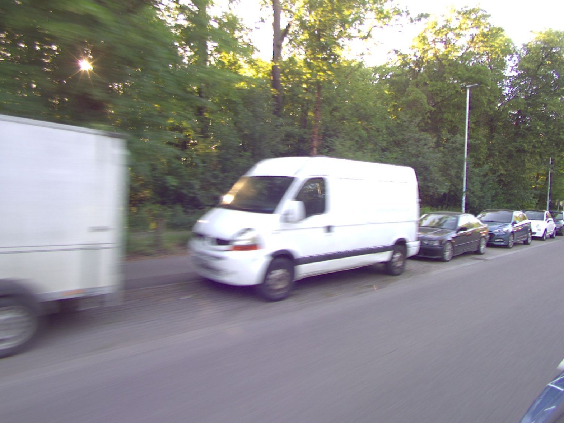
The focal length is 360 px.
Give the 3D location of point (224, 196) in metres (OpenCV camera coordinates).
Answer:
(-1.18, -0.29, 7.22)

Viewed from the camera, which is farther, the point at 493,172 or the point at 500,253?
the point at 493,172

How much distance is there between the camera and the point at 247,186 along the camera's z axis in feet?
21.9

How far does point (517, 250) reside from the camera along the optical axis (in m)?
13.0

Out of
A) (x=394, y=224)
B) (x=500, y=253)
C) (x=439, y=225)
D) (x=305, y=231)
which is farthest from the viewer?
(x=500, y=253)

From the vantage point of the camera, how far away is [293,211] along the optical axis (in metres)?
6.91

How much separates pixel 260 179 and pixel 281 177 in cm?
52

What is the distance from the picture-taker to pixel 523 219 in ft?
50.3

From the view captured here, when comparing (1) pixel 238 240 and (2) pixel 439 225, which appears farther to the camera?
(2) pixel 439 225

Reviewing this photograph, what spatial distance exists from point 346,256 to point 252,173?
2401 mm

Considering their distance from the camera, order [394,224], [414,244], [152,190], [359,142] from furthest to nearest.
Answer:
[359,142] > [152,190] > [414,244] > [394,224]

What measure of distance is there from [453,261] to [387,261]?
10.7 feet

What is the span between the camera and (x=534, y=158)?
29725 millimetres

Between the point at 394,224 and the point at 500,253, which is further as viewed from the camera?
the point at 500,253

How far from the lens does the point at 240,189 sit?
680cm

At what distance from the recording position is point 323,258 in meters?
6.33

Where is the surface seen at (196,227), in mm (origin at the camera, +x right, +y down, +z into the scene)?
(-1558, 284, 6422)

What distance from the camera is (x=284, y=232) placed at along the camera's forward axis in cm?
584

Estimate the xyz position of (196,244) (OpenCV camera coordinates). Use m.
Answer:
(-1.50, 0.56, 6.20)

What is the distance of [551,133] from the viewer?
29.0 m

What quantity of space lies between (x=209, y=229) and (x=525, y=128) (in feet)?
107

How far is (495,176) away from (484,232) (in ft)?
69.7

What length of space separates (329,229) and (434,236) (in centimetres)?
501
